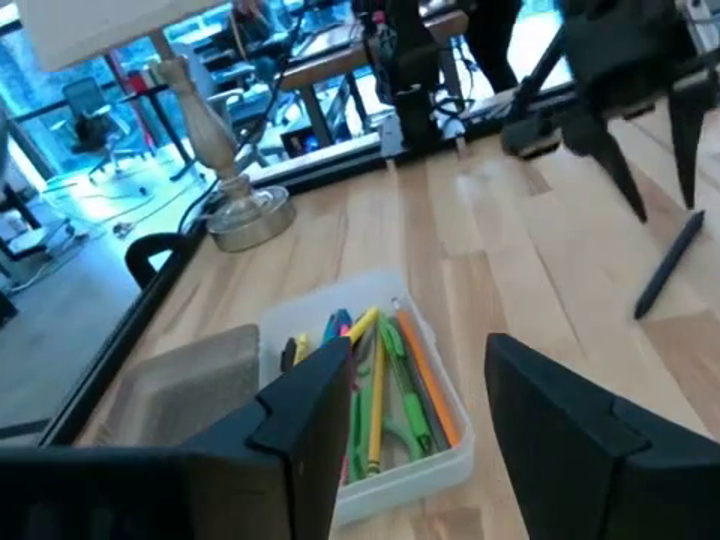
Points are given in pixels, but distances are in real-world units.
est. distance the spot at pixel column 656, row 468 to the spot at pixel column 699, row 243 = 412 mm.
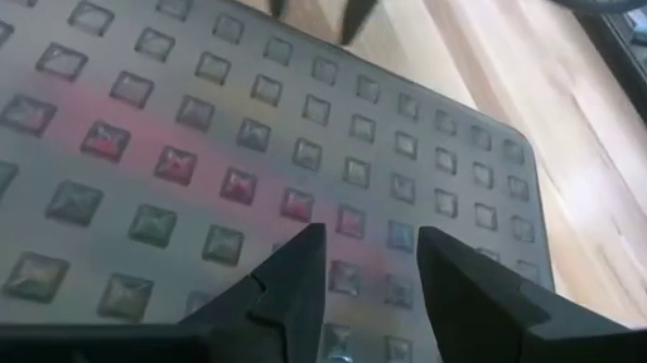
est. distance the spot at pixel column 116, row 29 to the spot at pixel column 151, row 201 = 67 mm.
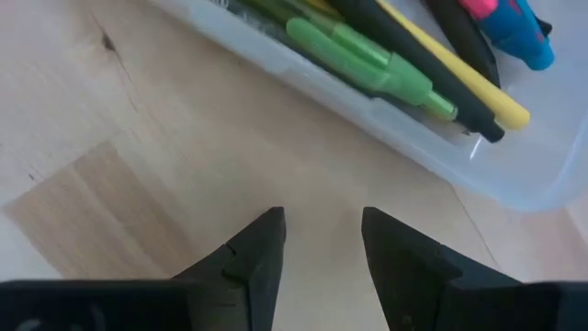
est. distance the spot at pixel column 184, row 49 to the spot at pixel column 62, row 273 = 75 mm.
